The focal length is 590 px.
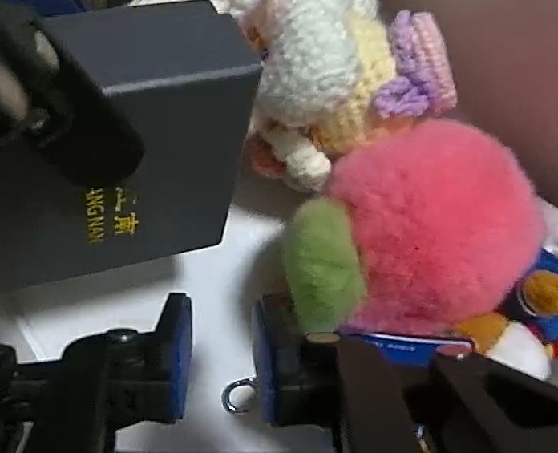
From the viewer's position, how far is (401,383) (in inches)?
3.42

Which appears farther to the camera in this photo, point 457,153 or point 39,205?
point 457,153

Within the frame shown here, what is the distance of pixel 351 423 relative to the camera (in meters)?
0.07

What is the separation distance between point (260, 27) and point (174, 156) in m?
0.05

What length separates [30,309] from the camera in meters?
0.20

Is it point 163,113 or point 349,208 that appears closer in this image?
point 163,113

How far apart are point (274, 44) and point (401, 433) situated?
0.410 ft

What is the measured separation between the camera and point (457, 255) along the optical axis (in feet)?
0.58

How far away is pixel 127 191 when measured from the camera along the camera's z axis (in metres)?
0.15

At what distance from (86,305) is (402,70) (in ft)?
0.45

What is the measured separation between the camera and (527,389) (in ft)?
0.27

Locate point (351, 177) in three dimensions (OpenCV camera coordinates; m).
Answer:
(0.023, -0.015, 0.186)

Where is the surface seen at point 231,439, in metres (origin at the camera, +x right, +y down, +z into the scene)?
(-0.017, 0.080, 0.213)

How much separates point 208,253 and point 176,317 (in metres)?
0.11

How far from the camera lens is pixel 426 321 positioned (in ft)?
0.60

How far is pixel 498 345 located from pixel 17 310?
16.3 centimetres

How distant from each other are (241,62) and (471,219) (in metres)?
0.09

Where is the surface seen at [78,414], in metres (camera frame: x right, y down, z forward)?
(-0.025, 0.025, 0.071)

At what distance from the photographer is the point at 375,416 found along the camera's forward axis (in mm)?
75

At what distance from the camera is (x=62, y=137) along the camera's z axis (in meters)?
0.12
